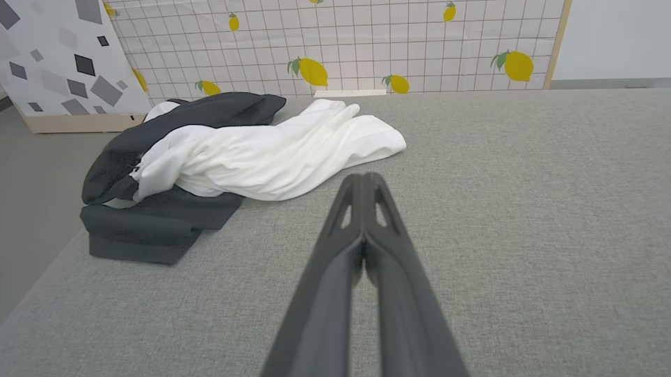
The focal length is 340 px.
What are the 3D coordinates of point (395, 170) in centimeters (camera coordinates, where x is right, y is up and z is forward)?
(6.1, 1.9, 33.6)

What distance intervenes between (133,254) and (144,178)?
0.066 m

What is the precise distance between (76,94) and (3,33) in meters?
0.256

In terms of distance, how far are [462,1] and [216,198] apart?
2.651ft

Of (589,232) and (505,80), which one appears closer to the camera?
(589,232)

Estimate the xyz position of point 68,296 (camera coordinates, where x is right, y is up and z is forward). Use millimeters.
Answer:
(-221, -90, 291)

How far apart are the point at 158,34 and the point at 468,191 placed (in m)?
1.010

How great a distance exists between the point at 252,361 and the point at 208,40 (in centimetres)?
95.1

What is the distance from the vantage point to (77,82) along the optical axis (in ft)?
3.567

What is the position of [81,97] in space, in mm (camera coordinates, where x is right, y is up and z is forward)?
(-848, 304, 1125)

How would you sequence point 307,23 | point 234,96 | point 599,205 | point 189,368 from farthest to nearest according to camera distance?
point 307,23 → point 234,96 → point 599,205 → point 189,368

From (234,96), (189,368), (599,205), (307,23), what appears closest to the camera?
(189,368)

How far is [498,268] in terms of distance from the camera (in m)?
0.246

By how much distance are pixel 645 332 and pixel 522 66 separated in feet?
2.860

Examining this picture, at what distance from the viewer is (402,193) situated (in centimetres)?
31.0

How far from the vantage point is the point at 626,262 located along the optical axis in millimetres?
235

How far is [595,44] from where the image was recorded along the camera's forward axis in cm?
95.1

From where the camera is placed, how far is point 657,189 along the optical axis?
0.278m

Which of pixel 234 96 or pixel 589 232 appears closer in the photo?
pixel 589 232

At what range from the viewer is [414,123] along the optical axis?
403mm

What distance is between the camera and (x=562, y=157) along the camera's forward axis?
32.2 centimetres

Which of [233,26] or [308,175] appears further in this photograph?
[233,26]

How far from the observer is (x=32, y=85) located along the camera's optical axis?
3.666 feet
